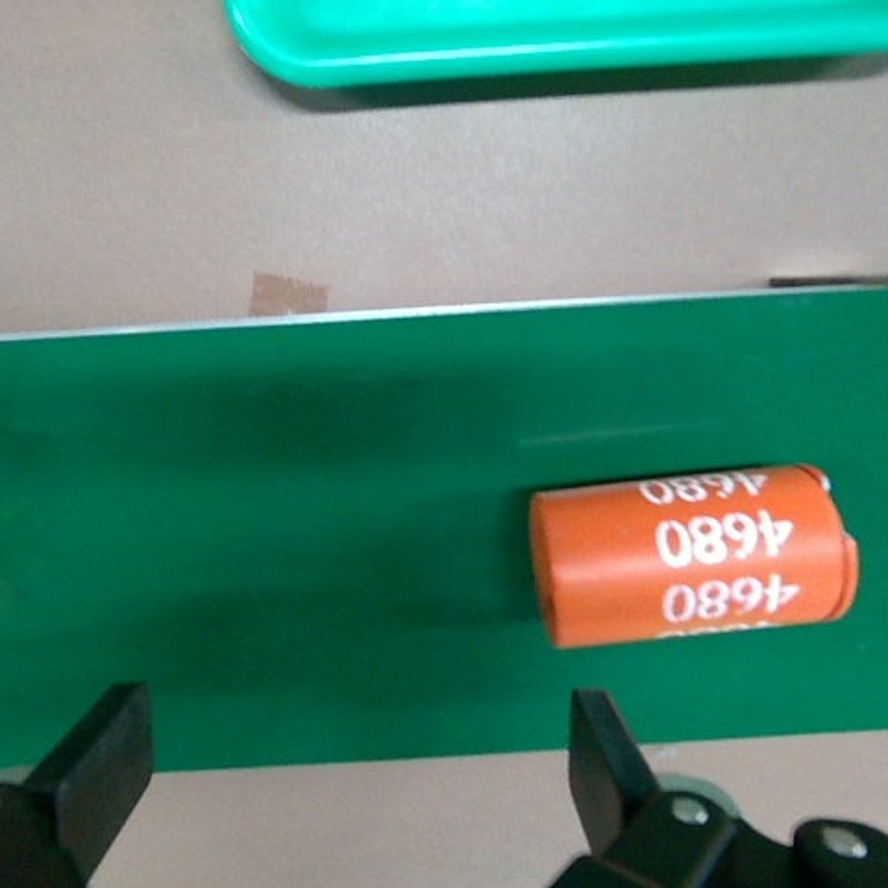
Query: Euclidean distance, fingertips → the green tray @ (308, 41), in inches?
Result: roughly 8.4 inches
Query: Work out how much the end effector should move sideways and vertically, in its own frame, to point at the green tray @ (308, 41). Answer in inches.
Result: left by 0.9 inches and up by 7.4 inches
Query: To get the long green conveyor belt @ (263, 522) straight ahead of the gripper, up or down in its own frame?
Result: up
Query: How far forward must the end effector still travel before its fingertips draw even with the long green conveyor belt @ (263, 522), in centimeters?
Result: roughly 6.3 centimeters
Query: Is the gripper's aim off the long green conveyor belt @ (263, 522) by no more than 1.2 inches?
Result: no
